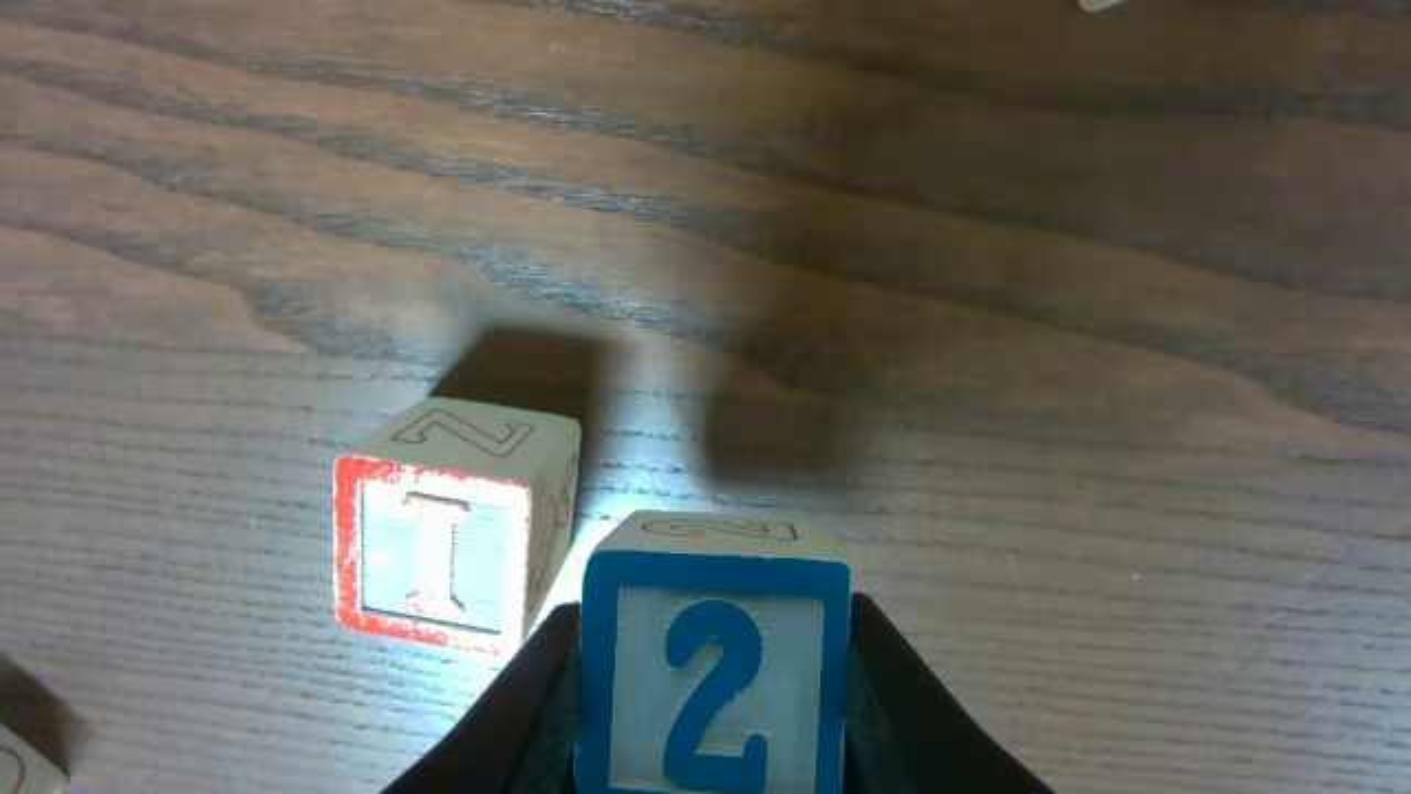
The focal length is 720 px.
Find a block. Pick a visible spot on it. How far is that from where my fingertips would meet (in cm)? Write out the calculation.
Where the fingertips would meet: at (697, 656), depth ≈ 9.5 cm
Block: at (717, 592), depth ≈ 7.7 cm
Forward = object depth - fingertip depth = 7.7 - 9.5 = -1.8 cm
Right of the fingertips ≈ 0.2 cm
Down from the fingertips ≈ -1.3 cm
Total distance = sqrt(forward^2 + right^2 + down^2) = sqrt((-1.8)^2 + 0.2^2 + (-1.3)^2) = 2.2 cm
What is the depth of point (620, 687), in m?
0.078
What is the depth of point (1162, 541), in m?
0.128
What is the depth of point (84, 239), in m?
0.129
